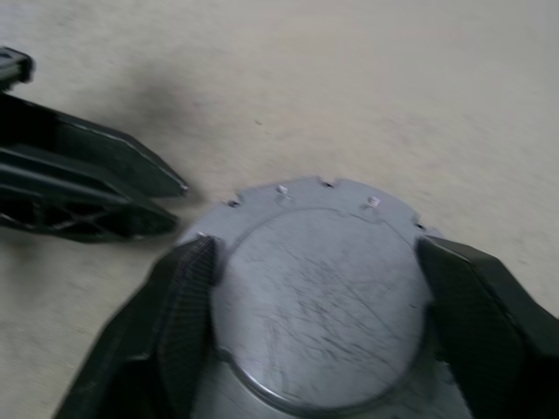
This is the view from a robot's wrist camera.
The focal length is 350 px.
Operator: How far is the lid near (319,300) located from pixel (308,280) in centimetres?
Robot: 0.6 centimeters
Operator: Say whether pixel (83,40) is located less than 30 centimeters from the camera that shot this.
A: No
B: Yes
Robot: B: Yes
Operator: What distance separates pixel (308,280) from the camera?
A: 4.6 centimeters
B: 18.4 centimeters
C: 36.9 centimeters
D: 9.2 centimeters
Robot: D: 9.2 centimeters
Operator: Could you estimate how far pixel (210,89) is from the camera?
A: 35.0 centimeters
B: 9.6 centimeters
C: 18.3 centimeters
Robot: C: 18.3 centimeters
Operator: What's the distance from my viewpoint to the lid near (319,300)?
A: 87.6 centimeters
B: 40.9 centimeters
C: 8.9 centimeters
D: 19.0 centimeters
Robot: C: 8.9 centimeters
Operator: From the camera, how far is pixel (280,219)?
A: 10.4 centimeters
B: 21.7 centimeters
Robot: A: 10.4 centimeters
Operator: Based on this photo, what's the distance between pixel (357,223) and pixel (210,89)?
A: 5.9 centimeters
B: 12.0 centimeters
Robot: B: 12.0 centimeters
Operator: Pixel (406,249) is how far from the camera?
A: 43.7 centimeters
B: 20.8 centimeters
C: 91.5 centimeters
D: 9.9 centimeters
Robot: D: 9.9 centimeters
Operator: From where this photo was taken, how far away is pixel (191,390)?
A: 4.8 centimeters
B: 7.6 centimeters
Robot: B: 7.6 centimeters
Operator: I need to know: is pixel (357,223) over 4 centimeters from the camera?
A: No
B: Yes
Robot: B: Yes
